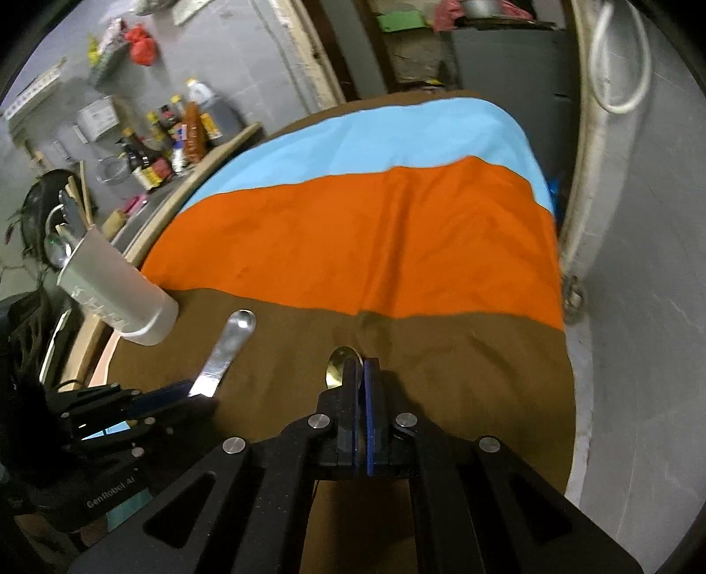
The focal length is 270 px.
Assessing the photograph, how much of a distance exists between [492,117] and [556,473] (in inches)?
13.24

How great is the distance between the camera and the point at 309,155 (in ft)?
1.010

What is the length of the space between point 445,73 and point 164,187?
1.448 metres

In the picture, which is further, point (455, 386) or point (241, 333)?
point (241, 333)

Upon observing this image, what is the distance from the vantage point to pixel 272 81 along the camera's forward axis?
0.541 metres

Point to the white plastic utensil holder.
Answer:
(119, 292)

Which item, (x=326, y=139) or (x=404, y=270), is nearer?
(x=404, y=270)

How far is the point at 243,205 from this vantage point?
0.973 feet

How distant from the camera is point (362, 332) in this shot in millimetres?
156

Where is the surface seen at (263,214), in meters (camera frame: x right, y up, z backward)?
(-0.099, 0.090, -0.272)

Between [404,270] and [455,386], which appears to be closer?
[455,386]

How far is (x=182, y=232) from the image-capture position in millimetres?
328

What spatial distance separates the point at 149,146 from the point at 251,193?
0.767m

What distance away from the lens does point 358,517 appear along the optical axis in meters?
0.097

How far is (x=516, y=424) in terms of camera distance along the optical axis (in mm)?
102

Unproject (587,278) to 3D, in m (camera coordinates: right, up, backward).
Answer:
(0.891, 0.075, -0.751)

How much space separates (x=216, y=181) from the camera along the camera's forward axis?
38.4 centimetres

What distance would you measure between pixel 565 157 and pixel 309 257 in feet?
3.870
